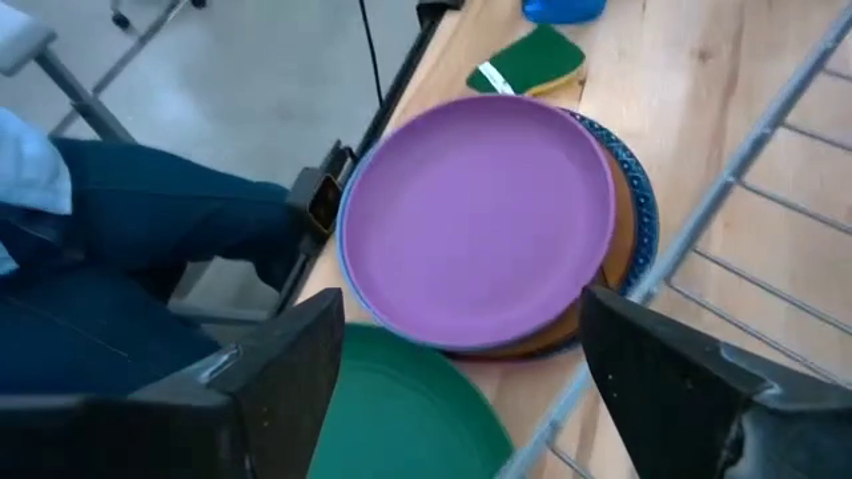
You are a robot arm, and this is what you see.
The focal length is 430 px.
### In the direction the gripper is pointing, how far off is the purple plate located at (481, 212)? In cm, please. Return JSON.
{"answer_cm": 22.4}

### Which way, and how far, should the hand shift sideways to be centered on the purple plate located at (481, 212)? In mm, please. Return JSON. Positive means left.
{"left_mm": -34}

